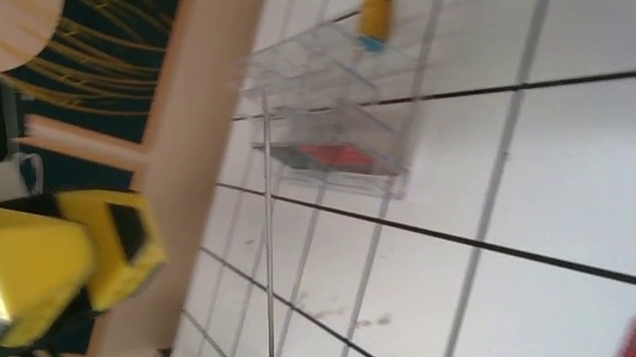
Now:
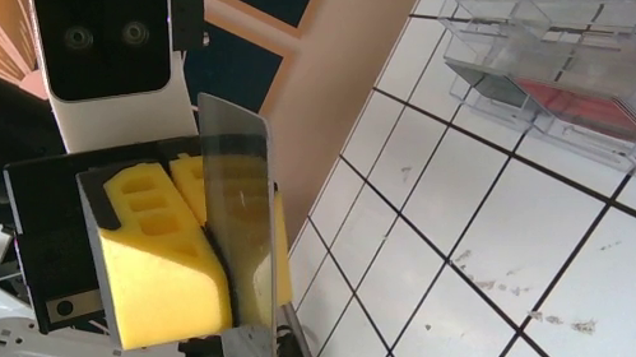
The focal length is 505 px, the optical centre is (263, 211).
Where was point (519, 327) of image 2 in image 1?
[347, 339]
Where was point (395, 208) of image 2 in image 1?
[249, 277]
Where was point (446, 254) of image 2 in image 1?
[290, 301]
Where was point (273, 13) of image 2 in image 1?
[117, 135]
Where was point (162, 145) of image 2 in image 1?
moved
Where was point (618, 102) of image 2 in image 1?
[355, 146]
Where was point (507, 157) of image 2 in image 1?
[315, 210]
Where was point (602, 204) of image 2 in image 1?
[376, 225]
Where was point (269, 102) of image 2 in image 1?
hidden
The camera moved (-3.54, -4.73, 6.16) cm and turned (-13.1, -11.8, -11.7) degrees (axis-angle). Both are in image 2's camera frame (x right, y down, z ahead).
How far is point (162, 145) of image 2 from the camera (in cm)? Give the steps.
Match in image 1: it moved, so can't triangulate
Estimated depth ≈ 17.8 cm
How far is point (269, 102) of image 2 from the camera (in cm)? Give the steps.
Match in image 1: hidden, so can't triangulate
Estimated depth ≈ 73.8 cm
